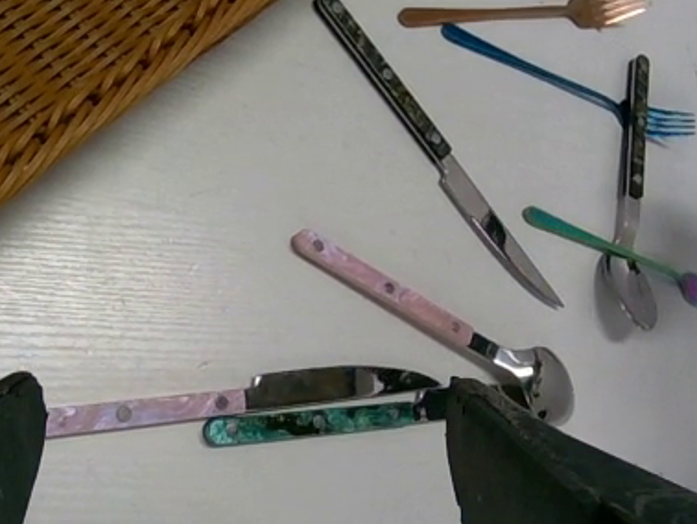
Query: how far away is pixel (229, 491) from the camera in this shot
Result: 32 centimeters.
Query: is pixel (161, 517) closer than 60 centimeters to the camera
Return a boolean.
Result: True
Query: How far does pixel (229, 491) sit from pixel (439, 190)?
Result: 21 centimeters.
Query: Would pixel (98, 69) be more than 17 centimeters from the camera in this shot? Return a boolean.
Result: True
